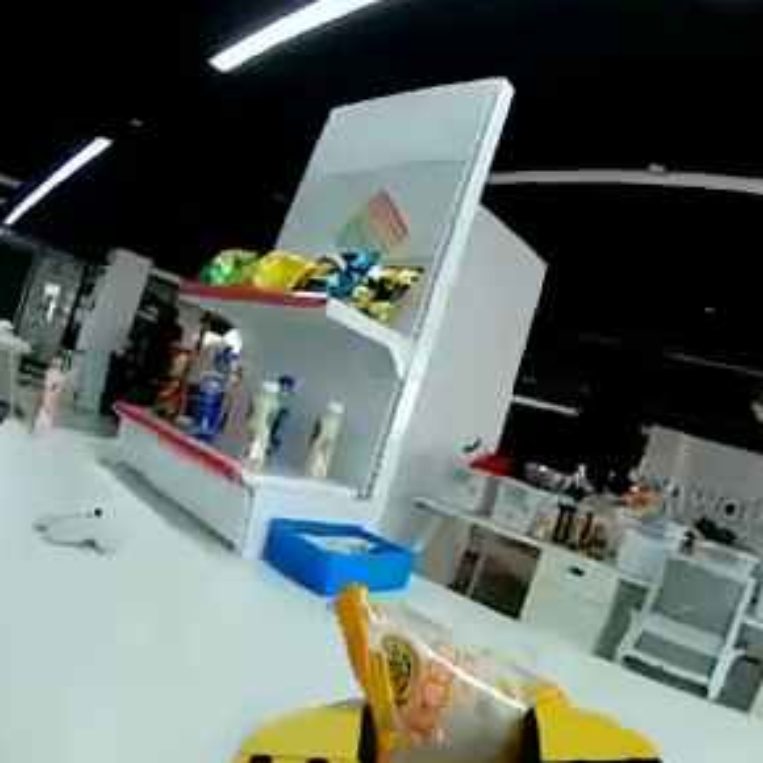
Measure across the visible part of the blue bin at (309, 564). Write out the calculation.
Real span ~ 31.3 cm
Opposite edges: (263, 552), (413, 567)
Span in the image = sqrt((413 - 263)**2 + (567 - 552)**2) = 151 px
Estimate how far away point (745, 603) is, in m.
1.907
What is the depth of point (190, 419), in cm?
131.6
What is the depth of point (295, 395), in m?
1.409
